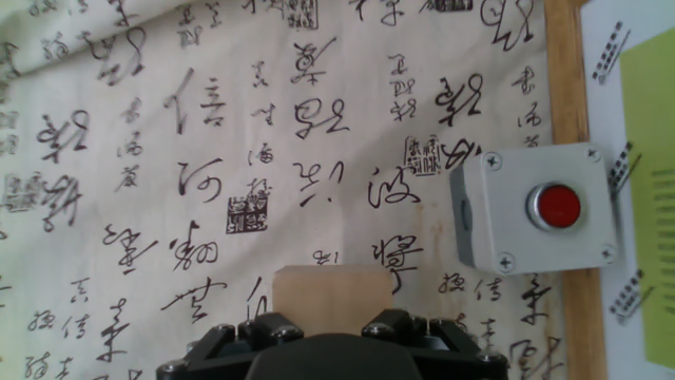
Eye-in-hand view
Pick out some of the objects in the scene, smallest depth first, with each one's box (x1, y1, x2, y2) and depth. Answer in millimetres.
1. green paper: [620, 28, 675, 369], 288 mm
2. white paper: [581, 0, 675, 380], 311 mm
3. white paper: [0, 0, 566, 379], 358 mm

